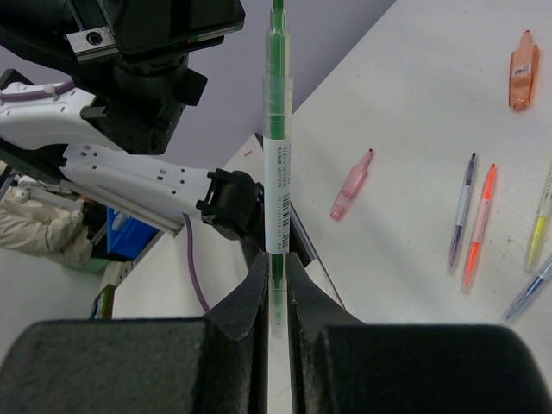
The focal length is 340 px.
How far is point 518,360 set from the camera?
32 mm

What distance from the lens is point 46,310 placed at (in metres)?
2.316

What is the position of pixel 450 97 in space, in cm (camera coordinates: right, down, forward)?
(22.3, -15.2, 44.7)

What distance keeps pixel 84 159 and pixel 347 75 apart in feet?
1.526

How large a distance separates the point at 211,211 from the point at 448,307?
302mm

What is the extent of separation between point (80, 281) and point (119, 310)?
215.3cm

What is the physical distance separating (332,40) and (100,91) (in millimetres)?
556

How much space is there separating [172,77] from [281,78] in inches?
5.99

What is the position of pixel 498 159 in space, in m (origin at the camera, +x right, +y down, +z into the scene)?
(0.236, -0.058, 0.367)

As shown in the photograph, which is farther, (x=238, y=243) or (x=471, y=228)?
(x=238, y=243)

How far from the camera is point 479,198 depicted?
1.196ft

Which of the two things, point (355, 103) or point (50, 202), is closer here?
point (355, 103)

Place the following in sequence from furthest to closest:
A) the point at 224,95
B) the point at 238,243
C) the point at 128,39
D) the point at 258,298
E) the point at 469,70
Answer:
1. the point at 224,95
2. the point at 238,243
3. the point at 469,70
4. the point at 128,39
5. the point at 258,298

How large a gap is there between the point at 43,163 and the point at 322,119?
0.443 metres

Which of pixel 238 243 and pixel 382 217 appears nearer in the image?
pixel 382 217

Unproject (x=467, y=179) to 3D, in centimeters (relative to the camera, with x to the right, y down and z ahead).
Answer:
(20.7, -3.6, 37.7)

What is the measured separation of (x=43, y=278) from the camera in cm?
244.6

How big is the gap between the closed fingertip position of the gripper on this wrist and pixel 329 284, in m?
0.318

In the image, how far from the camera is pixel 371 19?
2.227ft

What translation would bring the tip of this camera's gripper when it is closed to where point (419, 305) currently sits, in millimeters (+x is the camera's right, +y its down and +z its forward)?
(147, 82, 210)

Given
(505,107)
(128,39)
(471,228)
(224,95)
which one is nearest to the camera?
(128,39)

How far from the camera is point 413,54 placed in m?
0.531

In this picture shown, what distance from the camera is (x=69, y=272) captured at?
263.0 centimetres

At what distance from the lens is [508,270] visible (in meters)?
0.316

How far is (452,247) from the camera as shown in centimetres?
35.8

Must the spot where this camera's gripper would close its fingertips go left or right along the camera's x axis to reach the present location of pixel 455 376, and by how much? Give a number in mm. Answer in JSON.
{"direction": "right", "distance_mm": 18}

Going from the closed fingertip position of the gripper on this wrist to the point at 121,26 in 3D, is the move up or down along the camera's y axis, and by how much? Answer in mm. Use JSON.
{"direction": "up", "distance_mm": 89}
